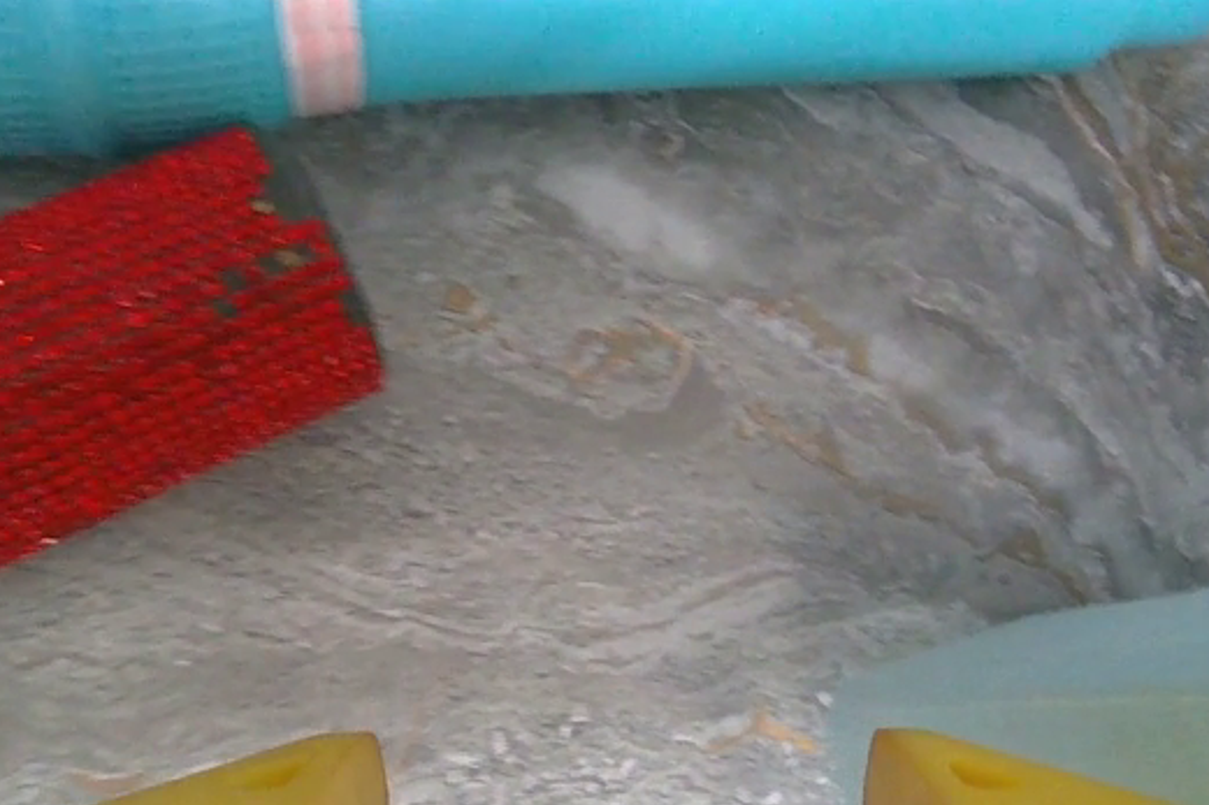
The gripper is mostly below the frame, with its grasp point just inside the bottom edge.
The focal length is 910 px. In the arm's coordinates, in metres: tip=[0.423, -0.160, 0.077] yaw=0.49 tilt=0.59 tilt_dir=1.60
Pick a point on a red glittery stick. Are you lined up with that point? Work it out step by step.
Red glittery stick: pixel (70, 356)
Going straight down, the gripper lands at: (521, 685)
Offset right in the image ~ -0.057 m
Offset up in the image ~ 0.045 m
Image right, in the arm's axes = (cos(yaw), sin(yaw)) = (cos(0.49), sin(0.49)) = (0.882, 0.471)
Image up, in the arm's axes = (-sin(yaw), cos(yaw)) = (-0.471, 0.882)
Move = offset right * image right + offset up * image up = -0.057 * (0.882, 0.471) + 0.045 * (-0.471, 0.882) = (-0.071, 0.013) m
Goal = tip + move = (0.423, -0.160) + (-0.071, 0.013) = (0.352, -0.147) m
Length of the move = sqrt((-0.071)**2 + 0.013**2) = 0.072 m
Lined up (within 0.02 m)? 0.072 >= 0.02, so no
